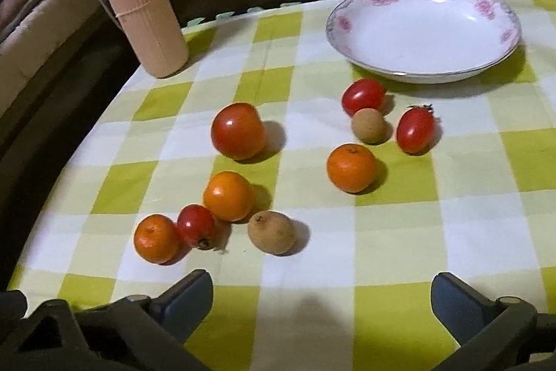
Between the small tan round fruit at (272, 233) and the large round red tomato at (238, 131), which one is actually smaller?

The small tan round fruit.

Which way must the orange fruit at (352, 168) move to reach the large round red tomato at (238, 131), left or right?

Left.

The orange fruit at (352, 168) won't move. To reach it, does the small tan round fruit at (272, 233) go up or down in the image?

Up.

